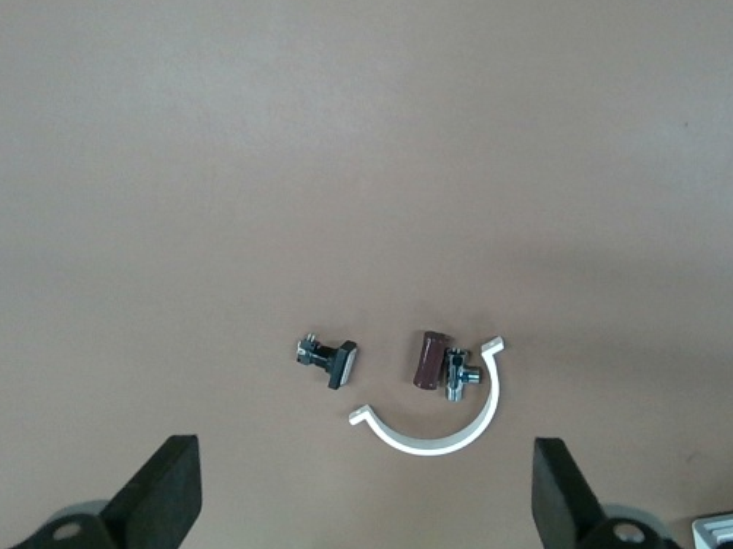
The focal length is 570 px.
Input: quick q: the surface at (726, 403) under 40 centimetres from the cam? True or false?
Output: false
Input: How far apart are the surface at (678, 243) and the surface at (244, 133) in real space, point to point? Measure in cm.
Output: That's roughly 49.8 centimetres.
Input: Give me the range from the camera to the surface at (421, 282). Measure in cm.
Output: Roughly 64.6 centimetres.
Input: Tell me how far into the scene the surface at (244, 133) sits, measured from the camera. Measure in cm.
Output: Close to 63.5 centimetres.
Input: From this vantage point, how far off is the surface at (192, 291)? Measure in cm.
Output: 67.8 centimetres from the camera.
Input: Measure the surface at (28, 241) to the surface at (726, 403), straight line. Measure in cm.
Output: Straight line: 84.0 centimetres.
